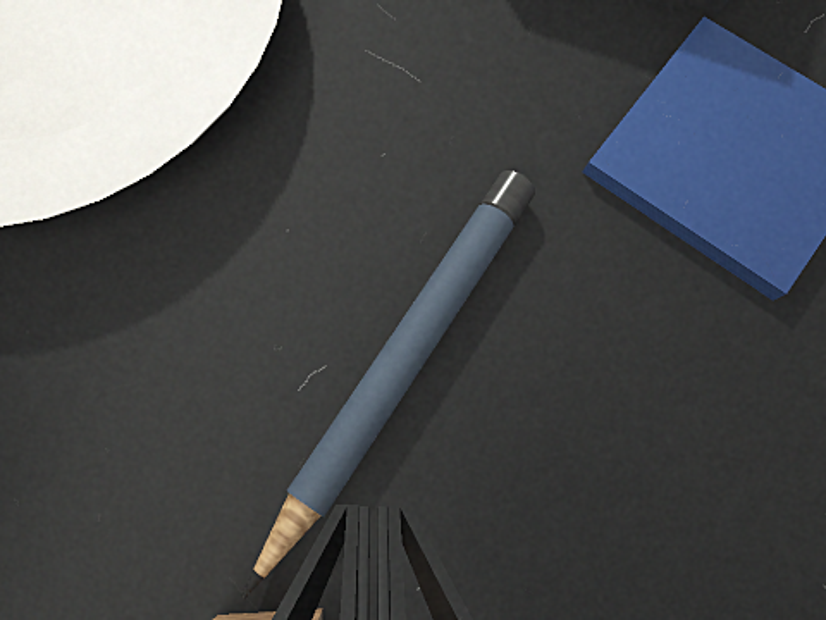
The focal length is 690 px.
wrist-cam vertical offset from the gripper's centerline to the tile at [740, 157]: up 0.8 inches
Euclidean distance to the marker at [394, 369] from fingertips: 3.7 inches
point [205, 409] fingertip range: 4.4 inches
